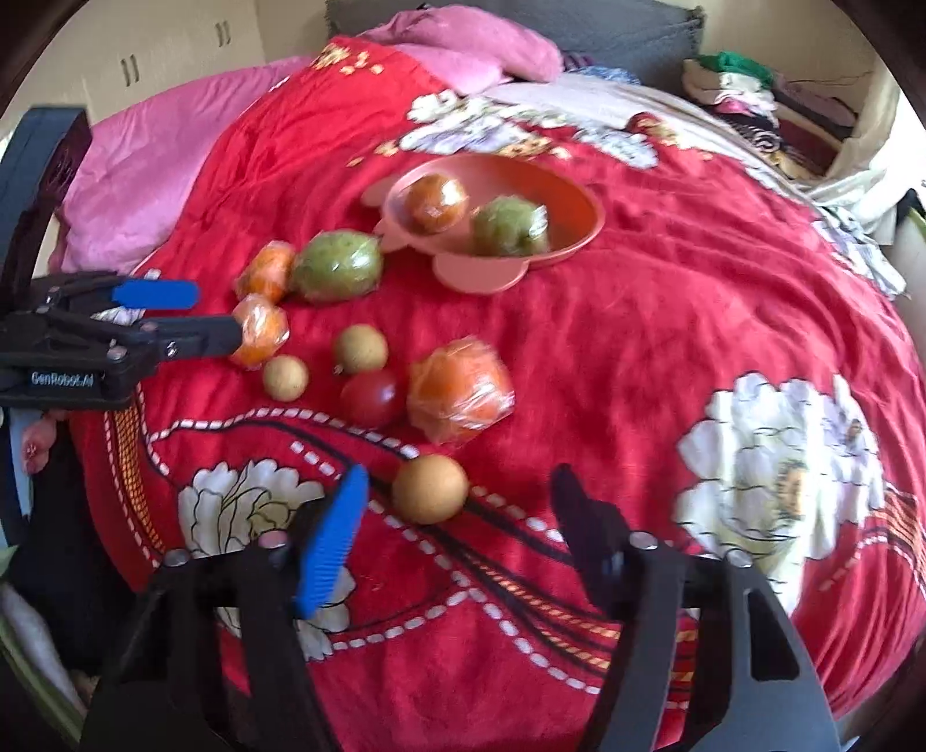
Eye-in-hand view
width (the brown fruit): 2.9cm
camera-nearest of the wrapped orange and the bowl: the wrapped orange
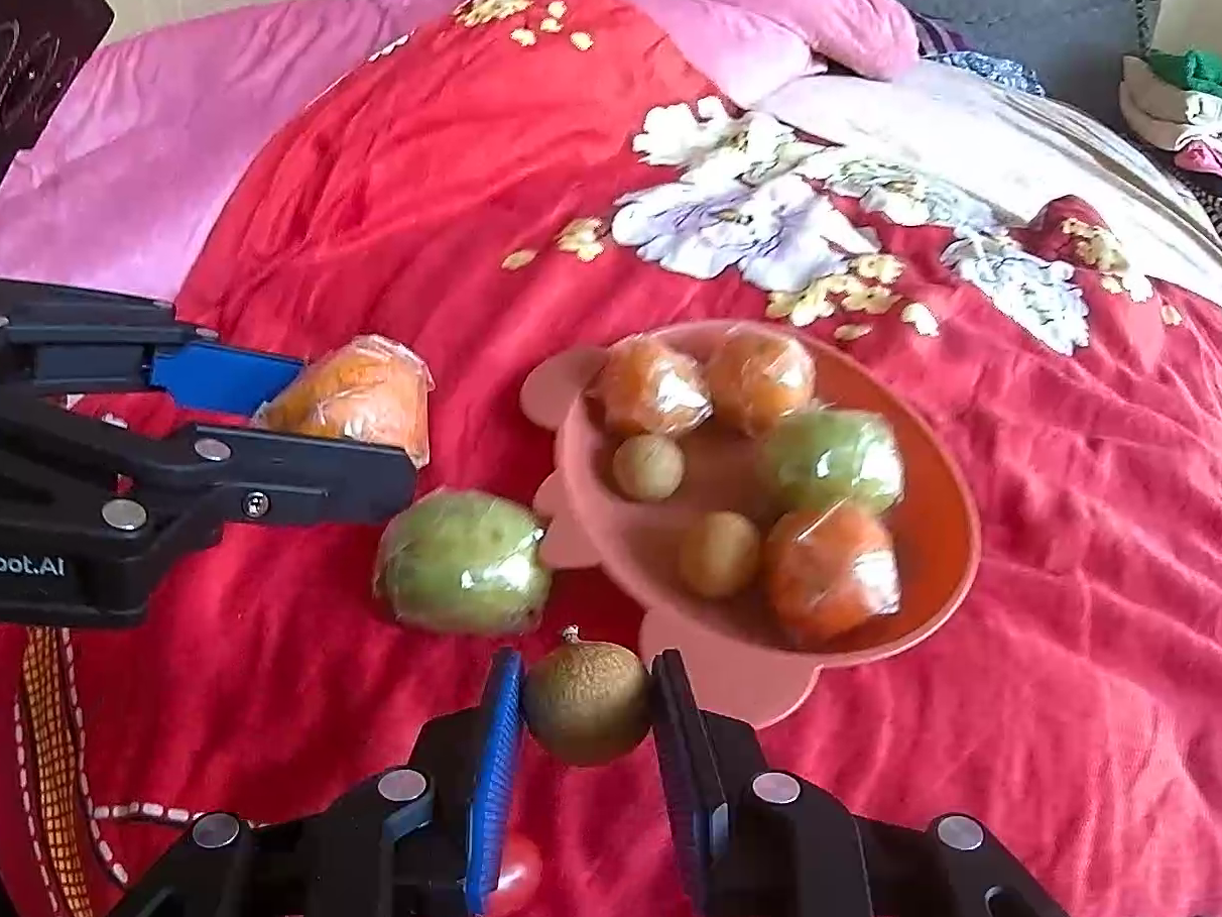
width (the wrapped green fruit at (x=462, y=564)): 5.0cm
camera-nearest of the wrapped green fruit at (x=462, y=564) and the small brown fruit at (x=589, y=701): the small brown fruit
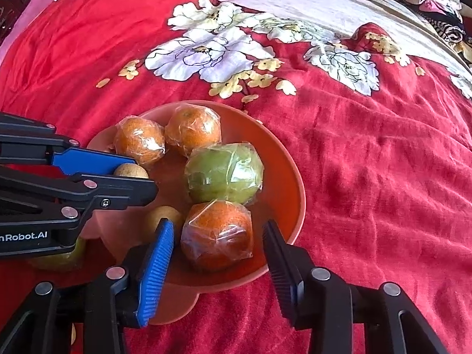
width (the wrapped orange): 3.8cm
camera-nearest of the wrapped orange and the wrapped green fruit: the wrapped orange
